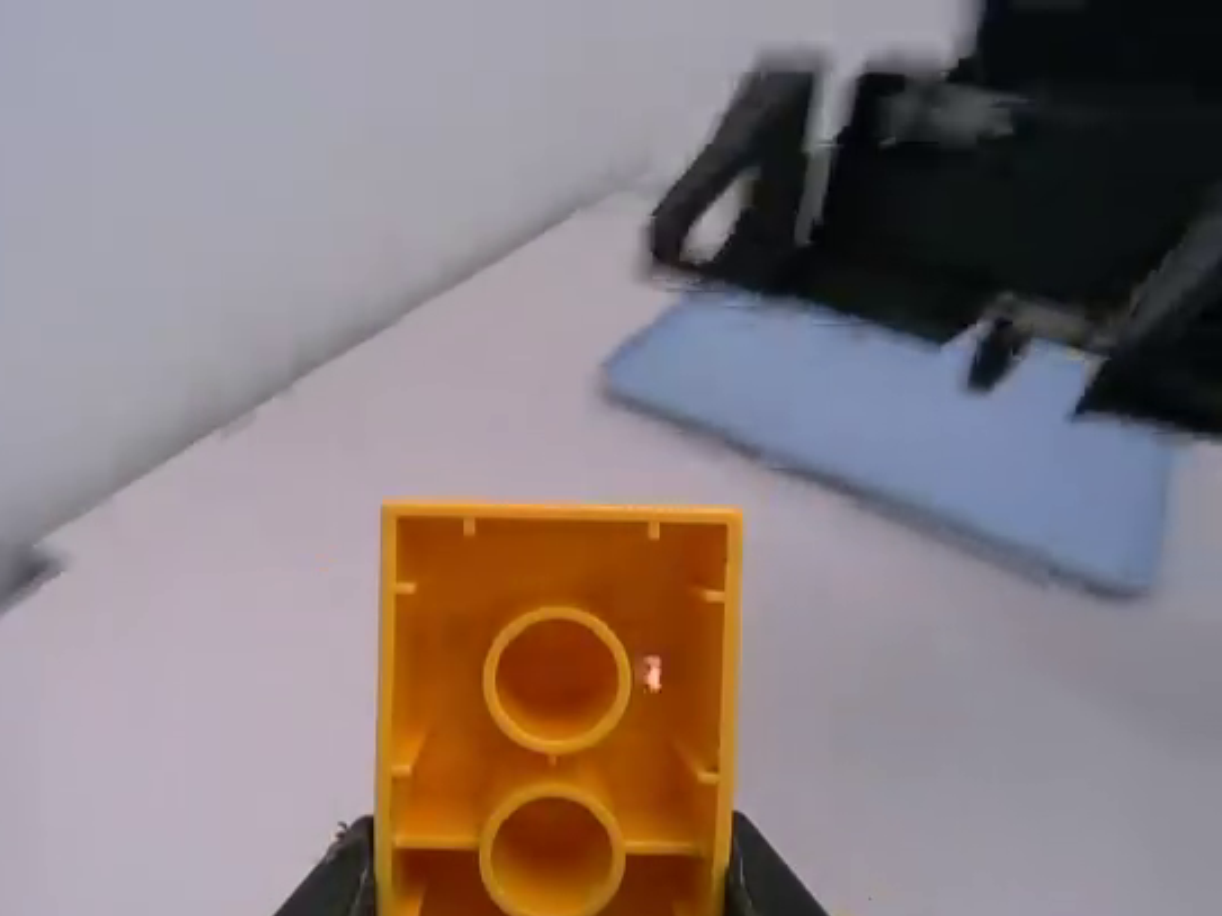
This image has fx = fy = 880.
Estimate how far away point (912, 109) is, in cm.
22.8
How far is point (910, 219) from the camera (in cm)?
23.7
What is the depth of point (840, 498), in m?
0.585
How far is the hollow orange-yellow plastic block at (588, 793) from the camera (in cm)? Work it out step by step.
Real size ≈ 3.0 cm
Endpoints: (377, 789), (733, 797)
Apparent size = √((733 − 377)² + (797 − 789)²) = 356 px
Depth = focal length × real size ÷ apparent size = 880 × 3.0 ÷ 356 = 7.4 cm
